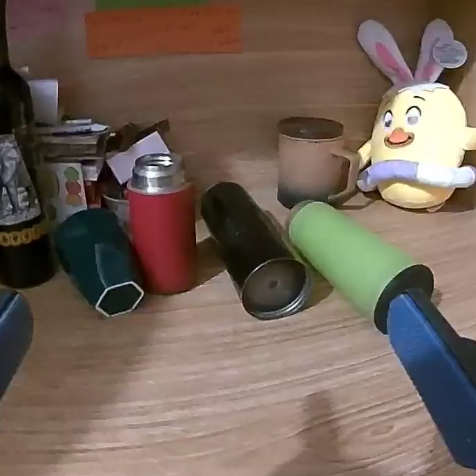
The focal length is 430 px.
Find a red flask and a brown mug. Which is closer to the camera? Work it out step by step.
Red flask: pixel (162, 201), depth ≈ 36.8 cm
Brown mug: pixel (313, 153), depth ≈ 53.5 cm
Depths: 36.8 < 53.5
Closer: red flask
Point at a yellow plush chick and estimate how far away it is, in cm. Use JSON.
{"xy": [410, 159], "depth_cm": 51.3}
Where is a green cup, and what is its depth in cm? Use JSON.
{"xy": [93, 244], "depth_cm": 37.0}
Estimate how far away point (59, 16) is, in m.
0.507
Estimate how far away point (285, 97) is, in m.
0.602
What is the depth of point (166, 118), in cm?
57.9
